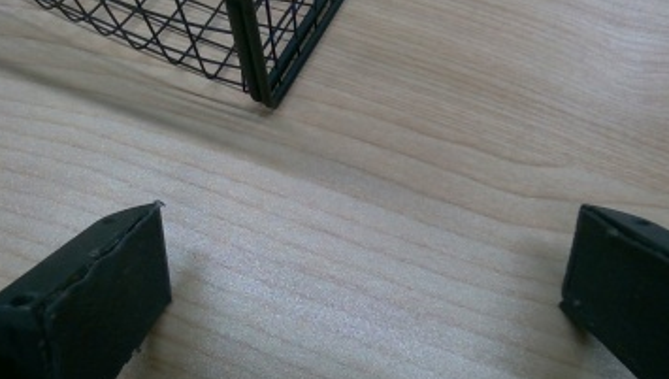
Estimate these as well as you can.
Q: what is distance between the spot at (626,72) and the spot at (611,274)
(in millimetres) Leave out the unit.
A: 86
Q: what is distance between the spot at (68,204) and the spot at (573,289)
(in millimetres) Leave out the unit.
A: 124
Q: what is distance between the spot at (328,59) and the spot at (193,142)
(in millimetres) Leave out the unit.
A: 49
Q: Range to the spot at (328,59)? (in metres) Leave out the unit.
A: 0.129
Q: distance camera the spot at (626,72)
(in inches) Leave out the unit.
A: 5.0
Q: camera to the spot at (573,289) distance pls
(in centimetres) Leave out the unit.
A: 8.7
